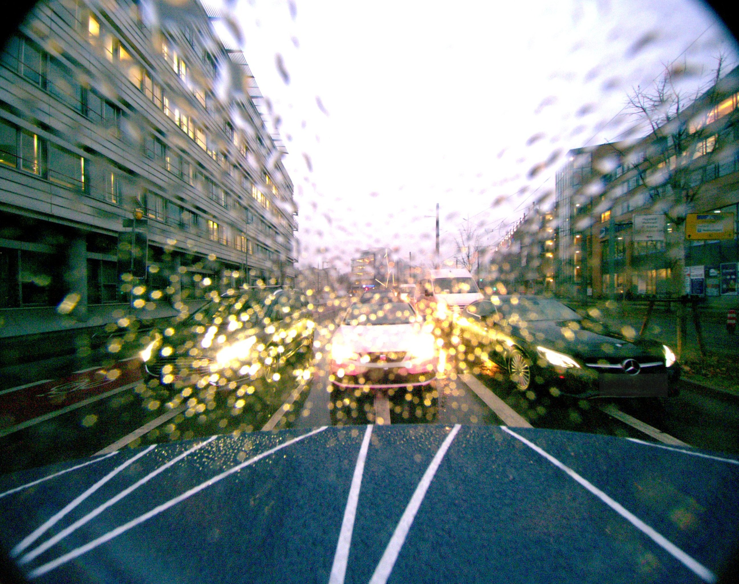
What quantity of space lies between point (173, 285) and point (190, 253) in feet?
8.00

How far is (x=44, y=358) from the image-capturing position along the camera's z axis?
7449 mm

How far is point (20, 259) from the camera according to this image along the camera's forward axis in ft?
31.5

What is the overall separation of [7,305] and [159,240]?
6.52 m

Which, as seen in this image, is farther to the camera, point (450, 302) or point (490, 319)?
point (450, 302)

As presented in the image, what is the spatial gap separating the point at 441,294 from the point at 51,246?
16027 millimetres

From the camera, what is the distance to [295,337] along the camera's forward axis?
19.3 feet

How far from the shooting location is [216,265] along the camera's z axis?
75.9 ft

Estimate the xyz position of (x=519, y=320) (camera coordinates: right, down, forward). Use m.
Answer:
(3.13, 0.53, 5.46)

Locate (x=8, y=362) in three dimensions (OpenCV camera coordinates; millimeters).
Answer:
(-9638, 1780, 6894)

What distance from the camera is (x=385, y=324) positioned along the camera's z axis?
19.1ft

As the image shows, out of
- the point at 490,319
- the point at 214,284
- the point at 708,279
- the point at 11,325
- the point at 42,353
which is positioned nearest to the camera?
the point at 490,319

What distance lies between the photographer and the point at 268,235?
108ft

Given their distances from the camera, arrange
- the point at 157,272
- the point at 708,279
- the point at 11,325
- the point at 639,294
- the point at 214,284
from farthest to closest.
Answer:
the point at 639,294, the point at 708,279, the point at 214,284, the point at 157,272, the point at 11,325

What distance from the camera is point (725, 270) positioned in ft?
91.8

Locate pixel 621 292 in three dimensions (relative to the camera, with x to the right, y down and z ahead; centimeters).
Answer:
(4113, -34, 4251)

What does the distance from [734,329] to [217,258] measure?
29906 millimetres

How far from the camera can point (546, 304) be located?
28.4 metres

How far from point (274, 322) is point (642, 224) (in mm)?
28379

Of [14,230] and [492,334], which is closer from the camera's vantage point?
[492,334]

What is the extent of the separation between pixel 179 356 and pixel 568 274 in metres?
66.2

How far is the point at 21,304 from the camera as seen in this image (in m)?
9.63

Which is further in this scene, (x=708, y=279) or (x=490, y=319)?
(x=708, y=279)
